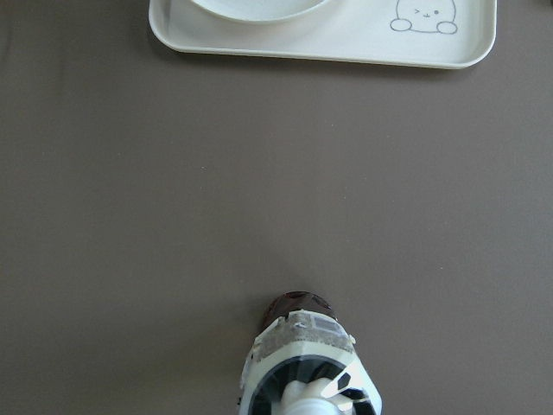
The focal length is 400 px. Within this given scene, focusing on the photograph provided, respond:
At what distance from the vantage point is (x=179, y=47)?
36.0 cm

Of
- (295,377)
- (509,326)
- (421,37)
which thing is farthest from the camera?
(421,37)

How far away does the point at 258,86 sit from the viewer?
36.3cm

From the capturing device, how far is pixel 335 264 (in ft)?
1.14

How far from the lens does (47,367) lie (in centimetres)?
34.7

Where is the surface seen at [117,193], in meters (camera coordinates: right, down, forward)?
(-0.144, -0.012, 0.358)

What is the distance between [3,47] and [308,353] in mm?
397

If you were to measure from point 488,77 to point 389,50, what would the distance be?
92mm

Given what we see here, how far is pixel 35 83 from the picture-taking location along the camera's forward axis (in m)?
0.37

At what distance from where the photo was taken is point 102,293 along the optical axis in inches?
13.81

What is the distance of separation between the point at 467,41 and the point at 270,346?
322 millimetres

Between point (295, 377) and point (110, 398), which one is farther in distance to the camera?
point (110, 398)

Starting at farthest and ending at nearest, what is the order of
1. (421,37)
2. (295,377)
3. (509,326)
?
(421,37) > (509,326) > (295,377)

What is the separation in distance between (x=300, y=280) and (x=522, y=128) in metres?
0.24

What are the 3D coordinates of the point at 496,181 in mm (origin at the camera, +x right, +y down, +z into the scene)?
(191, -22, 349)

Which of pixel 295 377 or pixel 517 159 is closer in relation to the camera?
pixel 295 377

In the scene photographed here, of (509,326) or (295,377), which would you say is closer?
(295,377)

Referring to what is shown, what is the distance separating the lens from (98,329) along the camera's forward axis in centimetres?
34.8

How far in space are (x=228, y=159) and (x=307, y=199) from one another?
79 millimetres

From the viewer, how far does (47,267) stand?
1.162 ft

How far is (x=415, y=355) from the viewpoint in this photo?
338 mm

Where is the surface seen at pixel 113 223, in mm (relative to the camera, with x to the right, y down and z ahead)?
(-146, 15, 356)
